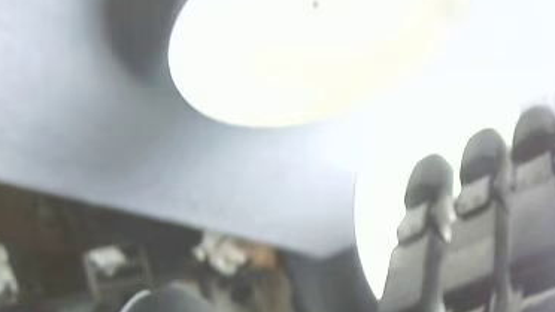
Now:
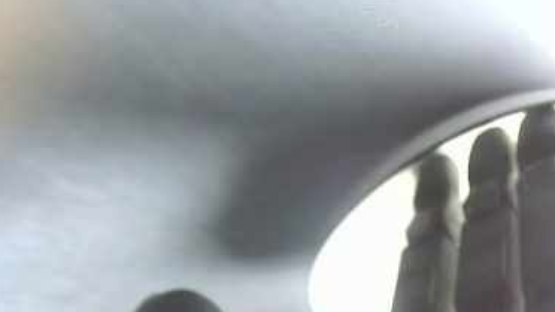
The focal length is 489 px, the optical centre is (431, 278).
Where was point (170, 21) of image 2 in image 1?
out of view
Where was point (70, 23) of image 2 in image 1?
out of view
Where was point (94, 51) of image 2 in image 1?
out of view
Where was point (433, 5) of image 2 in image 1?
out of view
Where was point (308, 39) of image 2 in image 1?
out of view
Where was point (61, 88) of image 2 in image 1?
out of view
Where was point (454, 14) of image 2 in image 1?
out of view
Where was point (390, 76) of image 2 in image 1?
out of view
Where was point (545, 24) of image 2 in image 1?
out of view
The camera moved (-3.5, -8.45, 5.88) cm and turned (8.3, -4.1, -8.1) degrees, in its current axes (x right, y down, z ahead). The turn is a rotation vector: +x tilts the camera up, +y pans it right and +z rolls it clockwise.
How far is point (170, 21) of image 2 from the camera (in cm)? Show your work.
In image 1: out of view, so can't triangulate
Estimated depth ≈ 11.3 cm
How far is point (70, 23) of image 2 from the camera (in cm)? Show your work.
In image 1: out of view, so can't triangulate
Estimated depth ≈ 10.5 cm
